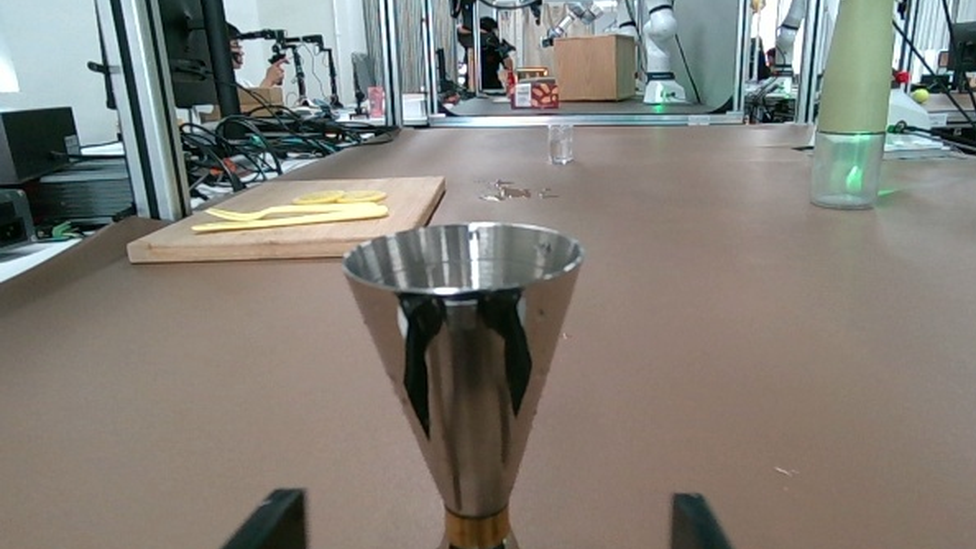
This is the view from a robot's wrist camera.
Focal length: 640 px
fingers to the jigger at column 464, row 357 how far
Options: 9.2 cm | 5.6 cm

5.6 cm

